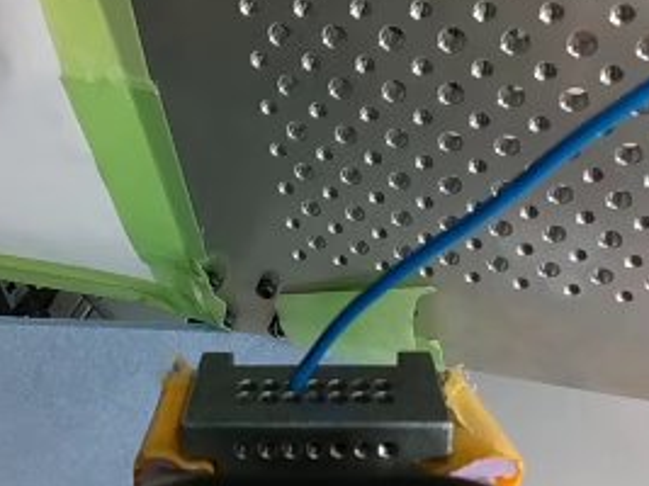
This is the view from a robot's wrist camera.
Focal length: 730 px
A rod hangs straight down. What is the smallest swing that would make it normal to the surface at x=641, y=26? 0°.
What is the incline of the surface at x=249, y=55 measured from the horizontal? 2°.
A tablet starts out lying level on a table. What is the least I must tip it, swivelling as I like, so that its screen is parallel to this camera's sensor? 49°.
